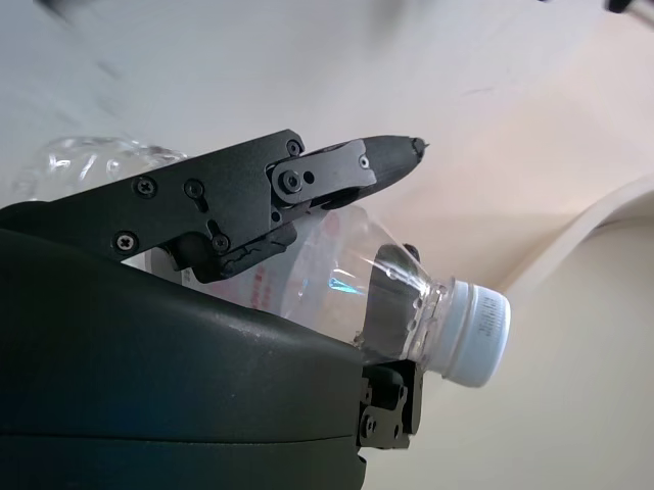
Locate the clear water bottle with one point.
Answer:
(337,270)

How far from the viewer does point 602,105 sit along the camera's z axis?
678 mm

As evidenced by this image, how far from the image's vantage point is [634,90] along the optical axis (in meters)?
0.669

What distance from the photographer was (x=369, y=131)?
1.342 ft

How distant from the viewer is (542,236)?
2.214ft
